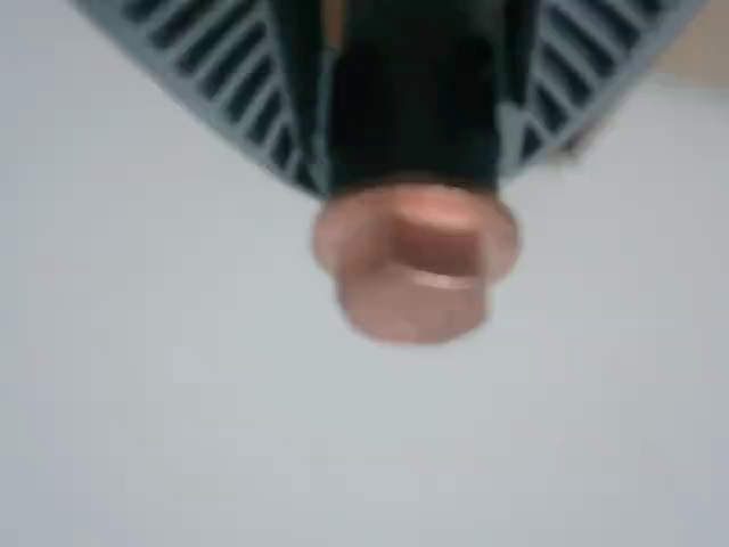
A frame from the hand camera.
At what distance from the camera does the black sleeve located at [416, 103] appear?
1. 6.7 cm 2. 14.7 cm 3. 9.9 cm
3.

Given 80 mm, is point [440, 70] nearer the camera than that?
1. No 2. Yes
1.

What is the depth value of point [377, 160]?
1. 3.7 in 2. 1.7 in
1.

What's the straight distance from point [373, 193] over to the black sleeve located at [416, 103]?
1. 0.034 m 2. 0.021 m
2.

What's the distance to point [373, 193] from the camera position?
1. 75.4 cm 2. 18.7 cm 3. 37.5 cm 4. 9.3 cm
4.

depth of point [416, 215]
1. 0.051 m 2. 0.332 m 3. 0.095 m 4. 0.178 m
3.

